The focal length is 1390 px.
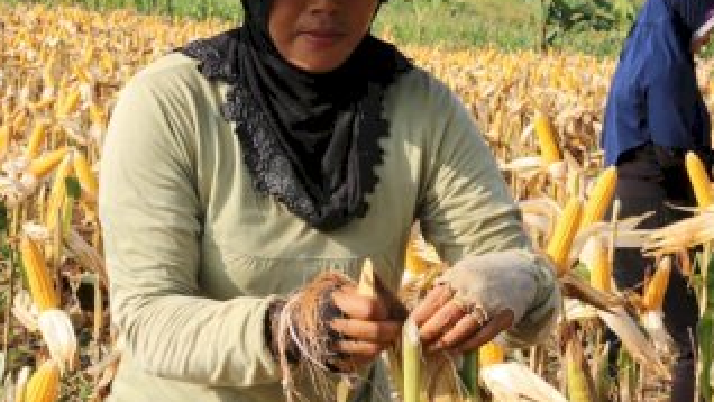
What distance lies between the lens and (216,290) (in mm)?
2078

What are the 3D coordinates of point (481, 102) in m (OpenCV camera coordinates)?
(1.02, -0.81, 11.51)

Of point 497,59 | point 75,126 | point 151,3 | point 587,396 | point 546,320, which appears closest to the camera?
point 546,320

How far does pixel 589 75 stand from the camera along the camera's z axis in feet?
48.5

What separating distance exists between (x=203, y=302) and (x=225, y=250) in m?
0.22

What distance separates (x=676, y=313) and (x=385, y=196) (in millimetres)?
2958

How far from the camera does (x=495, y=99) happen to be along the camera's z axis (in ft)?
36.7

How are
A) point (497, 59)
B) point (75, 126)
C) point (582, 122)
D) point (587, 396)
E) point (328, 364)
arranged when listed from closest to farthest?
point (328, 364), point (587, 396), point (75, 126), point (582, 122), point (497, 59)

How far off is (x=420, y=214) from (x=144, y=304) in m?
0.54

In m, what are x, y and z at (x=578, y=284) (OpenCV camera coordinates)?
(0.51, 0.19, 3.27)

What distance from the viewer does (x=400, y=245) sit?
220 centimetres

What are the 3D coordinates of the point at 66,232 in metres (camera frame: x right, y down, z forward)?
(-0.75, 0.08, 3.55)

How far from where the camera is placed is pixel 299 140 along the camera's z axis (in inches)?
82.7

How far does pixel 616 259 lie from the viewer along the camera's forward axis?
4947 millimetres

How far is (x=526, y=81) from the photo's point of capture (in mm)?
12968

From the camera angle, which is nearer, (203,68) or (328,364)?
(328,364)

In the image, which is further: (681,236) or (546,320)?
(681,236)

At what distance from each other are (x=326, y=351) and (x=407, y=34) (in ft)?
84.0

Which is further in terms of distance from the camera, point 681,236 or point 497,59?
point 497,59

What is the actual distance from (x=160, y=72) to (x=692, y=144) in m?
3.08

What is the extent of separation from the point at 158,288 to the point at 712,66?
16.2m

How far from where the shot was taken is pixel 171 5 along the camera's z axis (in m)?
26.9

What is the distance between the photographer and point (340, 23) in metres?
2.06
